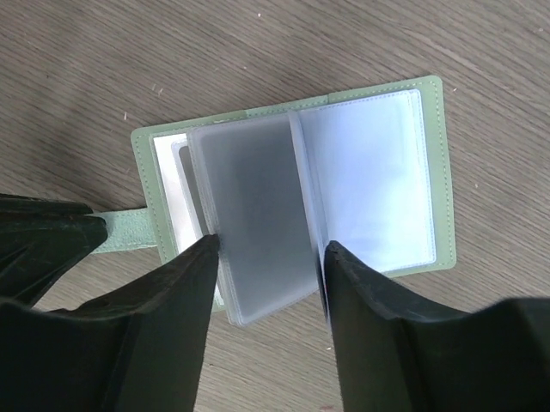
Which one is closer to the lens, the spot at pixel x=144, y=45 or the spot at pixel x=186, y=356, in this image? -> the spot at pixel x=186, y=356
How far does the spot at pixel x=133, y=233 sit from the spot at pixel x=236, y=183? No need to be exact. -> 7 centimetres
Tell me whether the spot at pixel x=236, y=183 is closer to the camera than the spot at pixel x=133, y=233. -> yes
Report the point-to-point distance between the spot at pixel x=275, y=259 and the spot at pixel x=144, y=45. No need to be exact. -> 13 centimetres
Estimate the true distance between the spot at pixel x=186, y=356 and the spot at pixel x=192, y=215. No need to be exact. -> 9 centimetres
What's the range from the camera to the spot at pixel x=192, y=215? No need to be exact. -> 18 centimetres
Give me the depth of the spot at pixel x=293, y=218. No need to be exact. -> 16 centimetres
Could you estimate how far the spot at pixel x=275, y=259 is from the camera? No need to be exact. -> 17 centimetres
